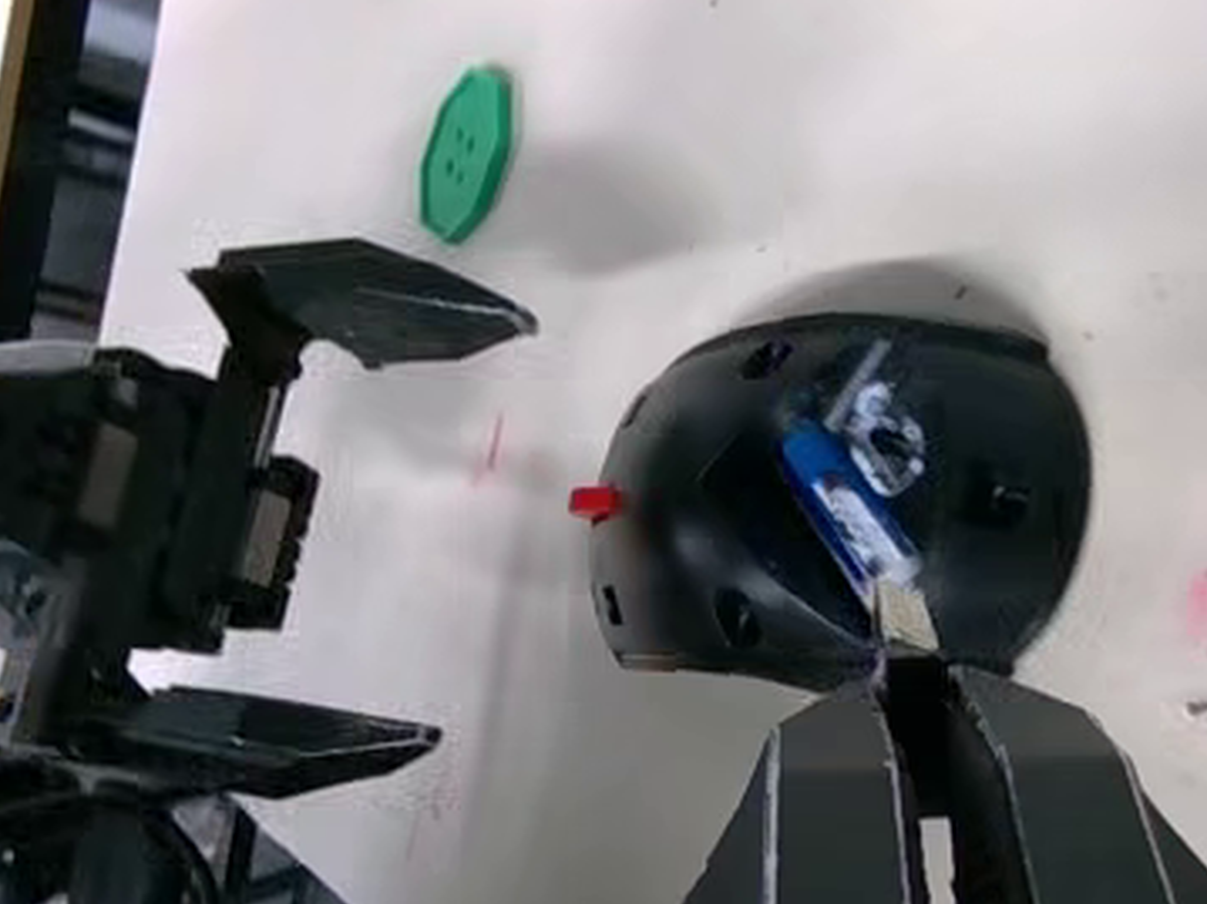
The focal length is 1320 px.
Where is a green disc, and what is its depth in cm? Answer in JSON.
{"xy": [472, 136], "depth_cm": 34.8}
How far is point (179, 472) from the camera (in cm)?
25.7
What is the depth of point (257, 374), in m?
0.262
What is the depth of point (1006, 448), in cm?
18.6
